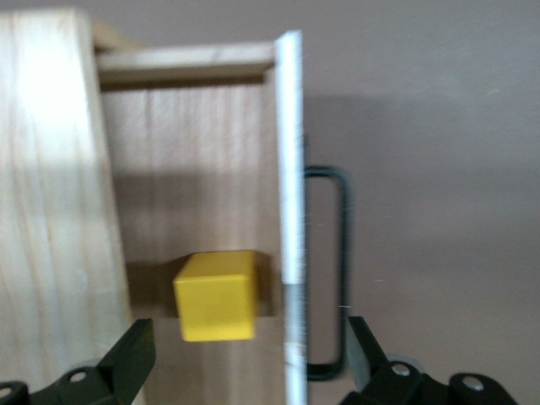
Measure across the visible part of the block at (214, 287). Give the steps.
Physical size: about 6.2 cm
Edges: (213, 252), (217, 340)
Size in pixels = sqrt((217 - 213)^2 + (340 - 252)^2) = 88 px
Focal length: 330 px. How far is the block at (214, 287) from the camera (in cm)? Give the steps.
Depth = focal length * physical size / size in pixels = 330 * 6.2 / 88 = 23.2 cm
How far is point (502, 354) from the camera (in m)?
0.40
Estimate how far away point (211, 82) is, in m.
0.23
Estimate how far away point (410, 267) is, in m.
0.38
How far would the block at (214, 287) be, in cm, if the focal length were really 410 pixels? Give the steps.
Depth = focal length * physical size / size in pixels = 410 * 6.2 / 88 = 28.9 cm
